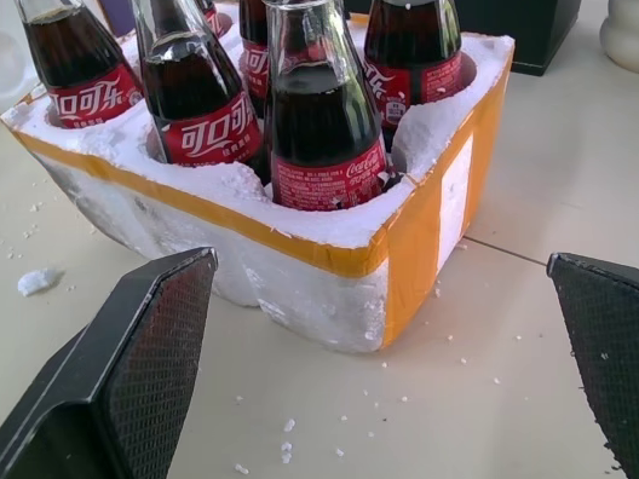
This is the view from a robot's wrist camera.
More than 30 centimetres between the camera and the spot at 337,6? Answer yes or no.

No

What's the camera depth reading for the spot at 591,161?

33.8 centimetres

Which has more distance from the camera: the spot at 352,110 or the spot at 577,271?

The spot at 352,110

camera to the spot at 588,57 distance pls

43.9 centimetres

